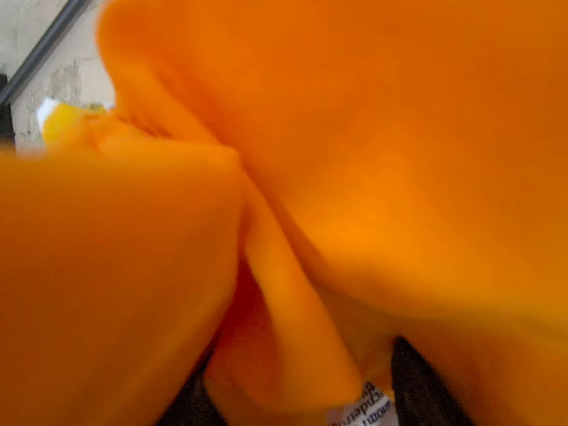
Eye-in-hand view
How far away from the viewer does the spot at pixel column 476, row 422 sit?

Approx. 2.6 inches

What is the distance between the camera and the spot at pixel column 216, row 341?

Approx. 3.1 inches

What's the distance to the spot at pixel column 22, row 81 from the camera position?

Approx. 18.1 inches

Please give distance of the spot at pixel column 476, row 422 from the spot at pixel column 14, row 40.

Approx. 27.0 inches

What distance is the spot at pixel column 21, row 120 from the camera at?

Approx. 18.5 inches

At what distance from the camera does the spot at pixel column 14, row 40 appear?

Approx. 19.3 inches

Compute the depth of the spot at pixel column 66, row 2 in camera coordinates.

Approx. 16.0 inches

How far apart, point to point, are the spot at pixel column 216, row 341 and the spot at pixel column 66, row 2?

Approx. 20.0 inches

